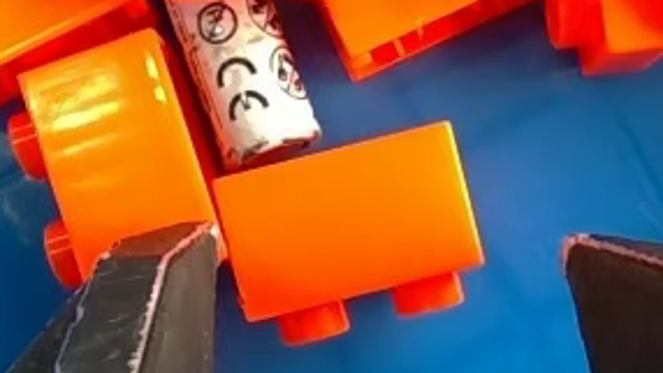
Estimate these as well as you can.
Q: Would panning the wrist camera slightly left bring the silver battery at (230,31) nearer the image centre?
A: yes
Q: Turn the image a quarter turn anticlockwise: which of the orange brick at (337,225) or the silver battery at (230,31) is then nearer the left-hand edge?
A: the silver battery
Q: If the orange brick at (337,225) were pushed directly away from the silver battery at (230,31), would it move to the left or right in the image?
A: right
